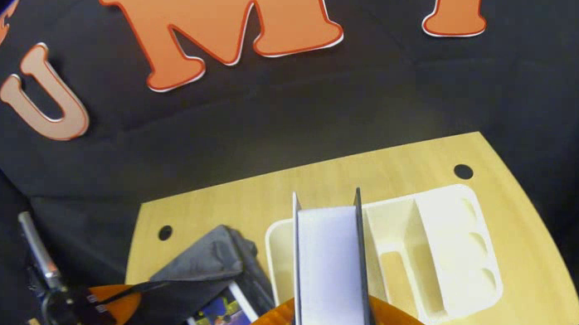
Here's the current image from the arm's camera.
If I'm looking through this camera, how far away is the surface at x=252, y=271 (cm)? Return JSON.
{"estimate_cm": 51.2}
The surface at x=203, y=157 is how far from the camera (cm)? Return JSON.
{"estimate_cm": 66.2}
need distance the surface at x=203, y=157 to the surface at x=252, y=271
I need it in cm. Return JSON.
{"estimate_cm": 34.4}
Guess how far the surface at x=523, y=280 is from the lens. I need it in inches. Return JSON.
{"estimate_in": 12.7}
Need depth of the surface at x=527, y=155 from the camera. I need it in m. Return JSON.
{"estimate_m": 0.652}
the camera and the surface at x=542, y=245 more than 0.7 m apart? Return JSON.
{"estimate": false}
